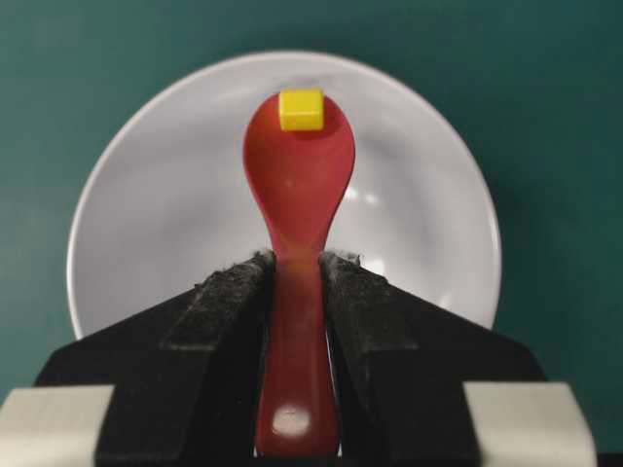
camera-to-point (x=373, y=74) distance (mm): 238
farther object (point (x=574, y=215) | point (x=124, y=277)): point (x=574, y=215)
point (x=126, y=228) or point (x=14, y=277) farther away: point (x=14, y=277)
point (x=365, y=87) range from camera (mm): 244
dist point (x=574, y=215) to point (x=141, y=76) (mm): 217
point (x=141, y=76) depth (from camera) (mm): 314
distance between point (x=126, y=228) and point (x=124, y=277) (mm): 19
Distance (point (x=365, y=87), point (x=373, y=74)) (mm): 8
